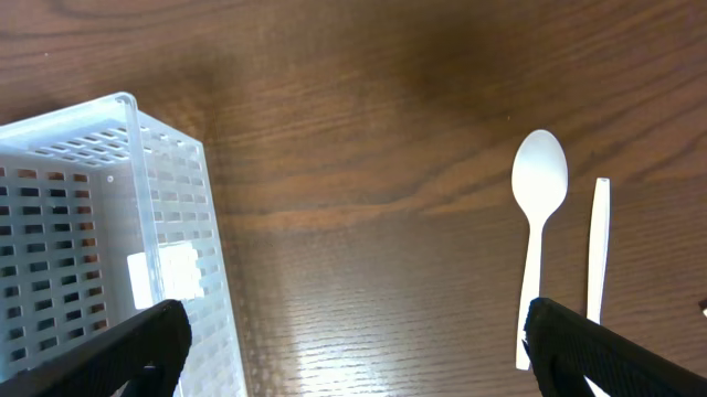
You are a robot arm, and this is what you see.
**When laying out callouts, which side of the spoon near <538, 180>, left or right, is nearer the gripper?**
Left

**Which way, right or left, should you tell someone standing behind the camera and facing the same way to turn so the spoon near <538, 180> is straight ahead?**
Right

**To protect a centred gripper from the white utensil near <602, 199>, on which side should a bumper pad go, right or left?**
Right

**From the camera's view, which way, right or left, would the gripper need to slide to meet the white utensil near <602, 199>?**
Right

